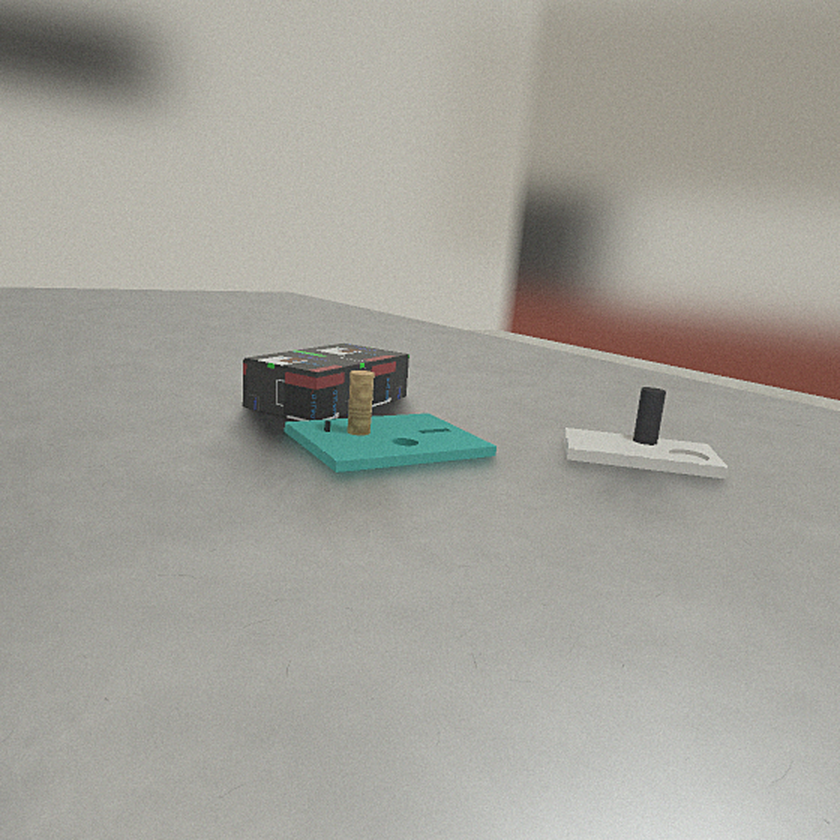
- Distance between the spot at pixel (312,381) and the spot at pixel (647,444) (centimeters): 29.5 centimetres
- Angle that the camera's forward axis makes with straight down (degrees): 76 deg
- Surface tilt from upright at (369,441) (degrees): 88 deg
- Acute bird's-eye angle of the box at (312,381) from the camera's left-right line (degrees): 61 deg
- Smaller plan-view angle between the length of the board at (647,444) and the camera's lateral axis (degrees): 9 deg
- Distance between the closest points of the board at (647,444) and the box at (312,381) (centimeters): 18.7 centimetres
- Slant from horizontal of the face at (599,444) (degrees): 1 deg
